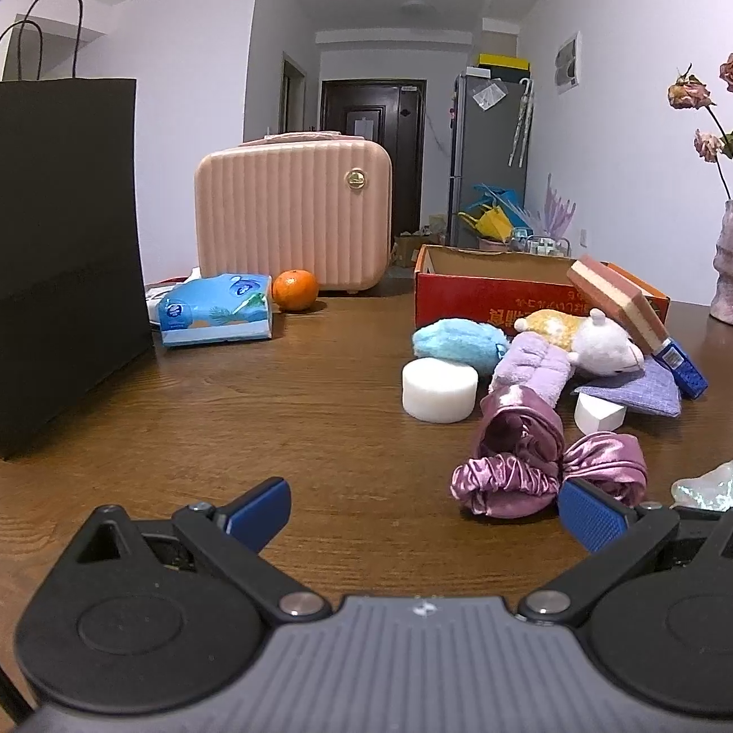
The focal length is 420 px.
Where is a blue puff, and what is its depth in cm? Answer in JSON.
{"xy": [455, 339], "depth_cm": 34.0}
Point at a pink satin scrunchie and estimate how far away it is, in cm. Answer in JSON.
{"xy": [517, 467], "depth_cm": 22.6}
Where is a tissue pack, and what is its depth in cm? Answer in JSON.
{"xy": [226, 306], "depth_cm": 42.9}
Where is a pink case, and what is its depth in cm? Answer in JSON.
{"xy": [295, 199], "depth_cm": 55.0}
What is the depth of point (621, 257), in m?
1.553
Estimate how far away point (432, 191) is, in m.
4.553
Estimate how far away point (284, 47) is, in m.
2.571
